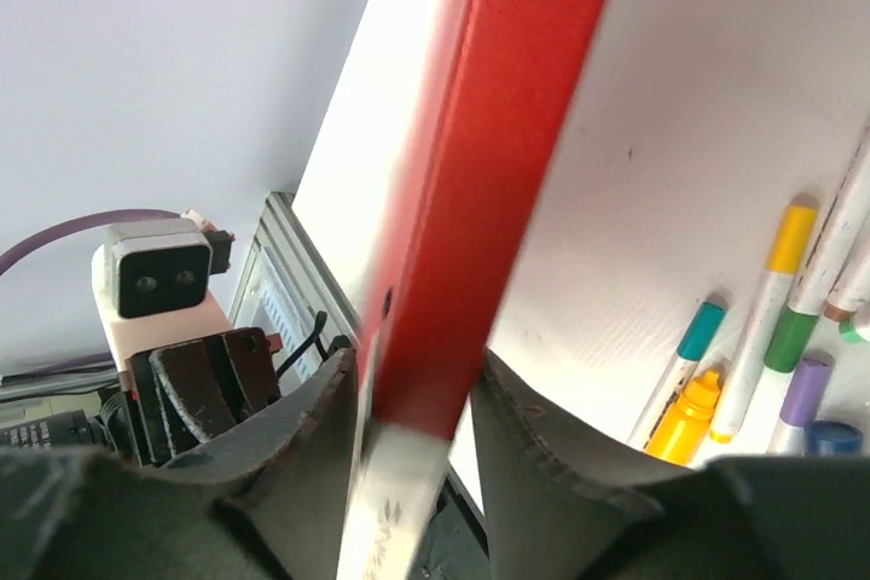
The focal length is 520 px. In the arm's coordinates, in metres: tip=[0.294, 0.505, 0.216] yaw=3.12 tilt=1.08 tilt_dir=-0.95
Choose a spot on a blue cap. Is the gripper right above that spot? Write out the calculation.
Blue cap: at (833, 438)
Going straight down, the gripper lands at: (688, 304)
Gap right in the image ≈ 0.068 m
Gap up in the image ≈ -0.051 m
Image right, in the arm's axes = (cos(yaw), sin(yaw)) = (cos(3.12), sin(3.12)) = (-1.000, 0.022)
Image up, in the arm's axes = (-sin(yaw), cos(yaw)) = (-0.022, -1.000)
Move = gap right × image right + gap up × image up = 0.068 × (-1.000, 0.022) + (-0.051) × (-0.022, -1.000) = (-0.067, 0.052) m
Target = tip + move = (0.294, 0.505) + (-0.067, 0.052) = (0.227, 0.557) m
Distance to move = √((-0.067)² + 0.052²) = 0.085 m
Lined up (within 0.02 m)? 0.085 ≥ 0.02, so no
